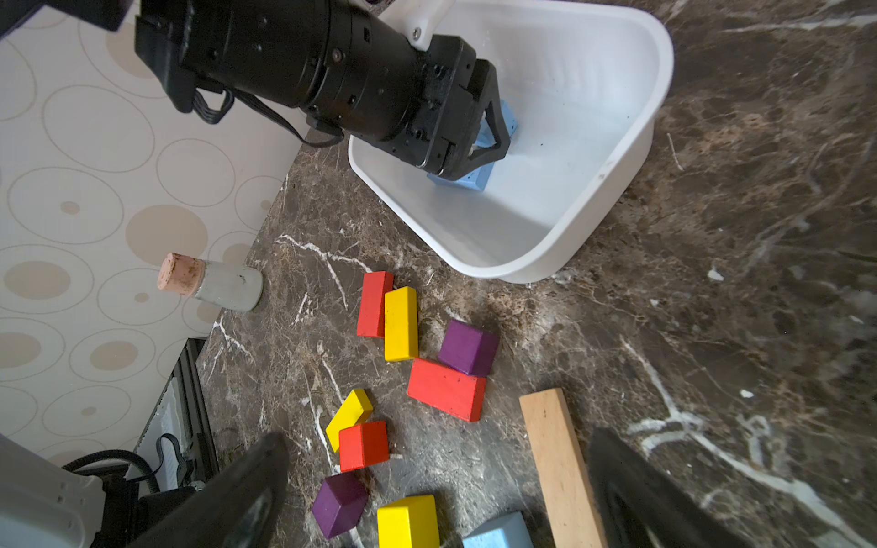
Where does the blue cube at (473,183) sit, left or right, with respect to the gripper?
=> right
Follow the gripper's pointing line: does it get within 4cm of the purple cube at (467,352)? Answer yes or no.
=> no
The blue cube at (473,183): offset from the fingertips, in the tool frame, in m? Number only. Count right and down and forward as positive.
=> (0.029, -0.033, 0.205)
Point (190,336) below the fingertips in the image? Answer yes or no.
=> no
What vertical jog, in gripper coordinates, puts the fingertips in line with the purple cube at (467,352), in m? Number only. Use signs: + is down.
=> 0.054
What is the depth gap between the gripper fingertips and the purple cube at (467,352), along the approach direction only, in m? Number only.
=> 0.104
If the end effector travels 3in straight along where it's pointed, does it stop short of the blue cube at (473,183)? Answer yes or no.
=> yes
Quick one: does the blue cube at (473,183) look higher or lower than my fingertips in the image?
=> higher
